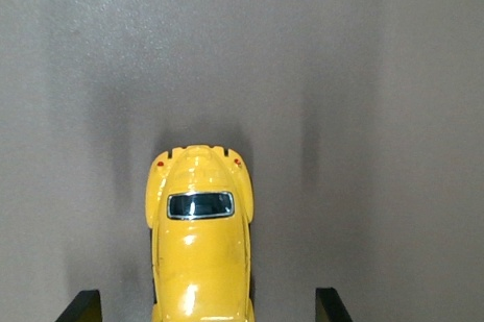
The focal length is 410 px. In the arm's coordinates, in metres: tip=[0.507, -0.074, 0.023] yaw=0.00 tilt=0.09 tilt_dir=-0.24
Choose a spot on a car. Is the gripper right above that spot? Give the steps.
Car: pixel (200, 257)
Going straight down, the gripper lands at: (209, 294)
Gap right in the image ≈ -0.004 m
Gap up in the image ≈ 0.016 m
Image right, in the arm's axes = (cos(yaw), sin(yaw)) = (cos(0.00), sin(0.00)) = (1.000, 0.000)
Image up, in the arm's axes = (-sin(yaw), cos(yaw)) = (0.000, 1.000)
Move = gap right × image right + gap up × image up = -0.004 × (1.000, 0.000) + 0.016 × (0.000, 1.000) = (-0.004, 0.016) m
Target = tip + move = (0.507, -0.074) + (-0.004, 0.016) = (0.503, -0.058) m
Distance to move = √((-0.004)² + 0.016²) = 0.016 m
Lined up (within 0.02 m)? 0.016 < 0.02, so yes
